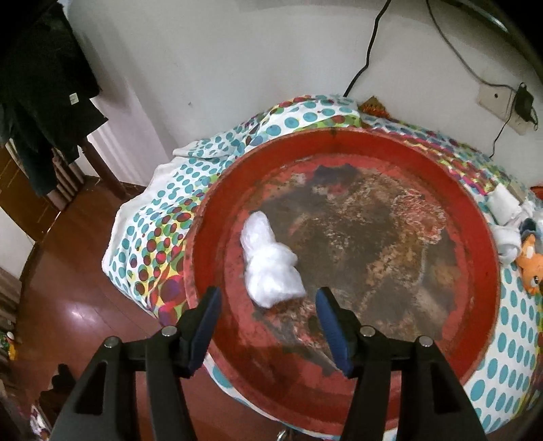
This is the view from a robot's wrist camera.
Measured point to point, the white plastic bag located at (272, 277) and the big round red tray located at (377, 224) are five inches apart.
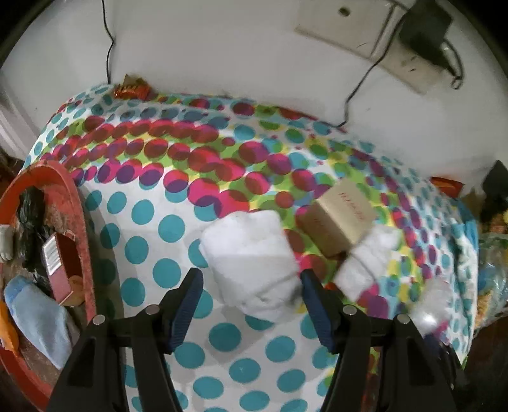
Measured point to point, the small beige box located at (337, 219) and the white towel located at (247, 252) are three inches apart.
